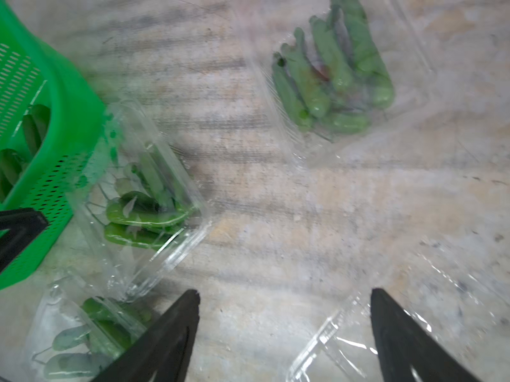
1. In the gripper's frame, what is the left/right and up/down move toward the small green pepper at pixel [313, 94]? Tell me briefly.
Adjust 2.6 centimeters right and 6.7 centimeters up.
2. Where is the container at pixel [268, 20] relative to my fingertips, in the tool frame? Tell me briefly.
It's 2.1 centimeters left, 13.8 centimeters up and 26.0 centimeters forward.
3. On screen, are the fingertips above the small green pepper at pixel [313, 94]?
No.
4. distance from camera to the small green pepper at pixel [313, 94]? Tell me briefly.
That's 20.3 centimeters.
